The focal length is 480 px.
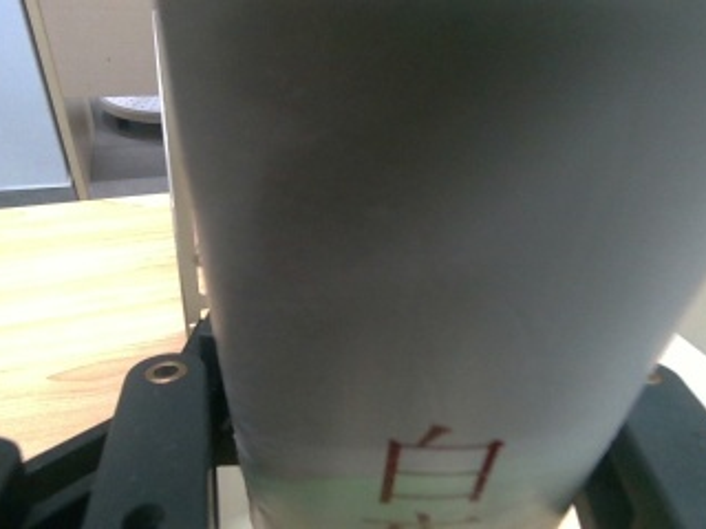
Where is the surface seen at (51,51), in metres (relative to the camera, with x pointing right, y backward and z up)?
(-0.721, -1.091, 0.510)

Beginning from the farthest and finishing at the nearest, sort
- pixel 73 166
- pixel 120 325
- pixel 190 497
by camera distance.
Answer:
pixel 73 166 > pixel 120 325 > pixel 190 497

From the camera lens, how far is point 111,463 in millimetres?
55

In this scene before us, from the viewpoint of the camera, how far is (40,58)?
3.520 feet

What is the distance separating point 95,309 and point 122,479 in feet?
0.86

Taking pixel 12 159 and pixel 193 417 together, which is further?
pixel 12 159

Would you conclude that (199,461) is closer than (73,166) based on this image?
Yes

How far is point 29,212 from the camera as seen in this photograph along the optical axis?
1.140 ft

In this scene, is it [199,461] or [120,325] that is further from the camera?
[120,325]

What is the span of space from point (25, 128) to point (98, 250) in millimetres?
1083

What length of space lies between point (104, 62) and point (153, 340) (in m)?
1.16

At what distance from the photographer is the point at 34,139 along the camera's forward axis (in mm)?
1159

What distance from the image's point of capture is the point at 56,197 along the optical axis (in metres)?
1.27

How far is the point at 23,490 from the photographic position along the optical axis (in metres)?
0.06

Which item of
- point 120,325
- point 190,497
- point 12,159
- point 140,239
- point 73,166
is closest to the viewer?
point 190,497

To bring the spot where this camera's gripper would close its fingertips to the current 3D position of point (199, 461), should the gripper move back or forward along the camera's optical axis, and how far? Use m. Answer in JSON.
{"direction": "back", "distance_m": 0.057}

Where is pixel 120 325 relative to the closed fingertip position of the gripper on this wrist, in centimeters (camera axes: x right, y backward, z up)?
(-14.0, -16.0, -2.8)

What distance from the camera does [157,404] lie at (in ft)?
0.22

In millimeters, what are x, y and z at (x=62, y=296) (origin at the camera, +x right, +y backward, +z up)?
(-181, -285, -20)

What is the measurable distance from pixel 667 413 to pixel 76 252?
34.5 cm

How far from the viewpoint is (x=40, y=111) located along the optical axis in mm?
1128

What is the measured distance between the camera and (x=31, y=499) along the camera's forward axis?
61 millimetres

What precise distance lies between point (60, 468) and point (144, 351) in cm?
21.2

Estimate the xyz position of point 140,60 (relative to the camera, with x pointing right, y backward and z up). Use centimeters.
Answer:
(-54.3, -118.1, 52.1)

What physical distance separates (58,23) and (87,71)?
119mm

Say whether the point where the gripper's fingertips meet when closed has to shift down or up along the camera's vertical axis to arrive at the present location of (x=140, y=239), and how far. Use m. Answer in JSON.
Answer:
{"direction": "up", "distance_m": 0.026}

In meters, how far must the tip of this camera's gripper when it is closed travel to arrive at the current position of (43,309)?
0.25
